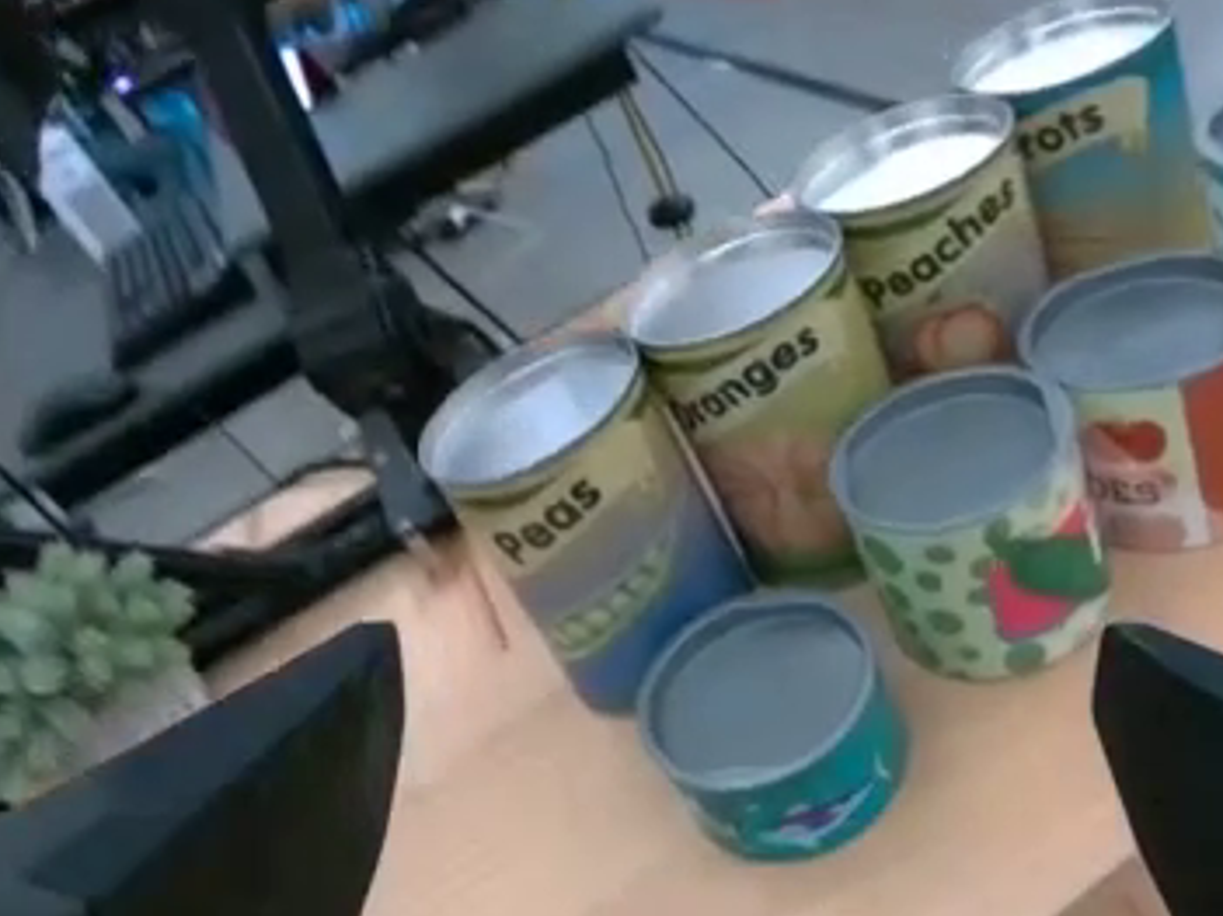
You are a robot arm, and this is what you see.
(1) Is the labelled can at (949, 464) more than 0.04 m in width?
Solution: yes
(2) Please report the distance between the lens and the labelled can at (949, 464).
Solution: About 291 mm from the camera.
